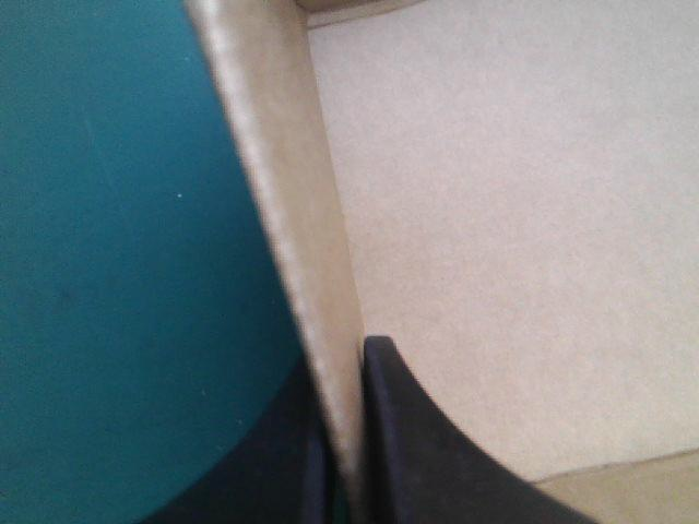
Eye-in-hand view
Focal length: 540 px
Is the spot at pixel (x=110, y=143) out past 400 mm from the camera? no
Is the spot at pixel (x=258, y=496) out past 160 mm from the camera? no
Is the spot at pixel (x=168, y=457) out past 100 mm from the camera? yes
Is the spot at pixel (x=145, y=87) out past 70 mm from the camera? yes
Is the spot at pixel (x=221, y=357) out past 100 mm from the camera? yes
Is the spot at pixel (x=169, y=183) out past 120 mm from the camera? yes
